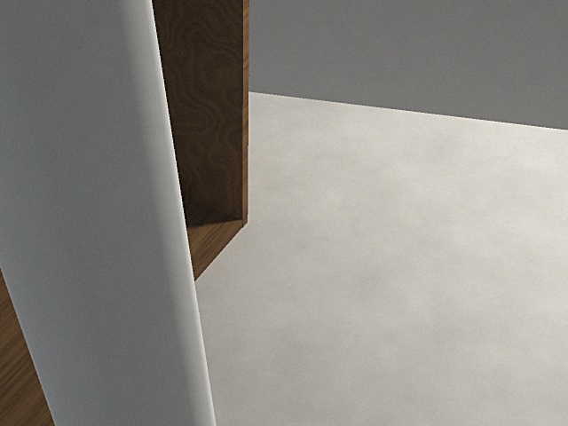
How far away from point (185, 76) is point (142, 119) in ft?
2.325

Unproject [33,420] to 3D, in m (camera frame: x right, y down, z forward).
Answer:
(-0.180, 0.148, 0.854)

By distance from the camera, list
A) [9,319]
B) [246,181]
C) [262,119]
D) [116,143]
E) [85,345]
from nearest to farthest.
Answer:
[116,143], [85,345], [9,319], [246,181], [262,119]

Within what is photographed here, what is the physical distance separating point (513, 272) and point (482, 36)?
1.782 meters

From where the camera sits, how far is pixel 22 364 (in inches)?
35.32

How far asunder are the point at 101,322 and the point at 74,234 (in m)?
0.037

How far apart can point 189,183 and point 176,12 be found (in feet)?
0.546

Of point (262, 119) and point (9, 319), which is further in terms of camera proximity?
point (262, 119)

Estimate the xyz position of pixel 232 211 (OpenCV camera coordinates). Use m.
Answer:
(-0.045, -0.001, 1.040)

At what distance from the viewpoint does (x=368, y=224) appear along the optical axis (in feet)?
3.459

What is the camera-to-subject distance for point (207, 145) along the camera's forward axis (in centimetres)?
101.1

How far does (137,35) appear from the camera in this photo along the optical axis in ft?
0.860

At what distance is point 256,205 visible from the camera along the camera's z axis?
1072mm

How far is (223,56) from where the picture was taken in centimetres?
94.8

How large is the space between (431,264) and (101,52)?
0.781 metres

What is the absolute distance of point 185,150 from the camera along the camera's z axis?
1.026 metres

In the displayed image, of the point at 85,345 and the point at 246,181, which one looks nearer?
the point at 85,345

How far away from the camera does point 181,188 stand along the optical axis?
41.52 inches

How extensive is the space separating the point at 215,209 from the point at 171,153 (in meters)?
0.745

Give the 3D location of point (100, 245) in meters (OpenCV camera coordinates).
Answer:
(-0.045, 0.008, 0.294)

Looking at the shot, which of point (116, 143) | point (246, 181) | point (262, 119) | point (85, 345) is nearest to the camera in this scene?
point (116, 143)

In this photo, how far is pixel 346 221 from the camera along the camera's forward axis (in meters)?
1.057

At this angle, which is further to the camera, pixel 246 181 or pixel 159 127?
pixel 246 181
